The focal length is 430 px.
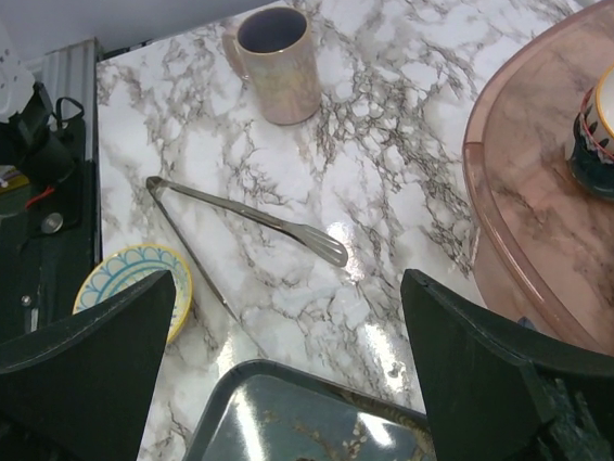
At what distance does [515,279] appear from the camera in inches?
10.32

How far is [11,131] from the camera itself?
1.524ft

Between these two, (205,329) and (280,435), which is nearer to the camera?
(280,435)

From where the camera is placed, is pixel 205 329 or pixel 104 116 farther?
pixel 104 116

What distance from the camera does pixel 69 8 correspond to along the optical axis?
2.221ft

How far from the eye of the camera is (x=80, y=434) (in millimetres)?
87

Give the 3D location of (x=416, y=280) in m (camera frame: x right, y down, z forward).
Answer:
(0.033, 0.015, 0.131)

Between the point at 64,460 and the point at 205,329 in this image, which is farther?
the point at 205,329

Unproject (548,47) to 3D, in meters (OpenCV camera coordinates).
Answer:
(0.199, -0.151, 0.346)

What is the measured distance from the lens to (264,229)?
487 mm

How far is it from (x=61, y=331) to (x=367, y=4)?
693 mm

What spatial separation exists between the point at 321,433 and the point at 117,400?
30.5 cm

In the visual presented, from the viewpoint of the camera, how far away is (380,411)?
1.214 ft

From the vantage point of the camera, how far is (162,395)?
1.359ft

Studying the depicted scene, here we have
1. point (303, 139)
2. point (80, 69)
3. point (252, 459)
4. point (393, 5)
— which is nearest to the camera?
point (252, 459)

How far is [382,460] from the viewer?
35.3cm

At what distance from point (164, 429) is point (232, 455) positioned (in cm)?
7.4

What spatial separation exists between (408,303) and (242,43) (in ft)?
1.409

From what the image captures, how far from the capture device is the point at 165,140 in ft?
1.909

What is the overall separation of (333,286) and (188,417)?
187 mm

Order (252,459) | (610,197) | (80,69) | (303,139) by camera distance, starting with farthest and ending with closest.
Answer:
(80,69)
(303,139)
(610,197)
(252,459)

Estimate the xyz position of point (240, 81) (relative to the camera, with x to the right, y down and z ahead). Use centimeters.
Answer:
(-9.7, -21.7, 61.7)

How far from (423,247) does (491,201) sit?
167 millimetres
